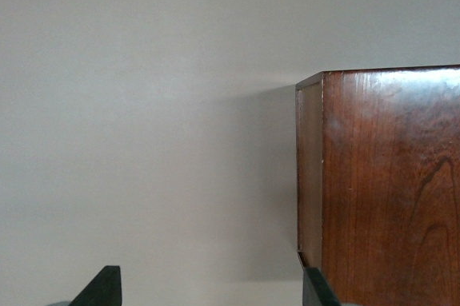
| the dark mahogany box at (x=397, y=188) lateral offset relative to the gripper | right: 225 mm |
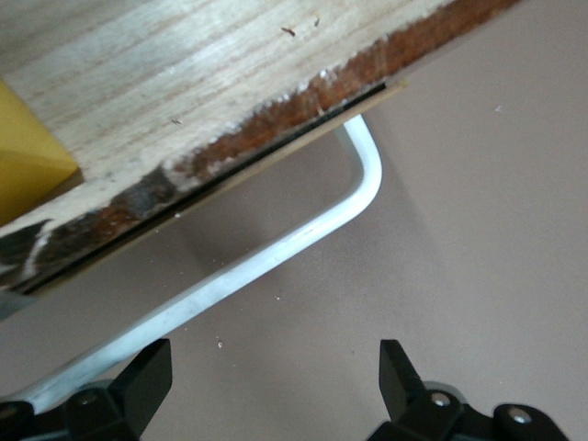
| the handle at (x=303, y=234) lateral offset relative to the gripper | right: 13 mm |
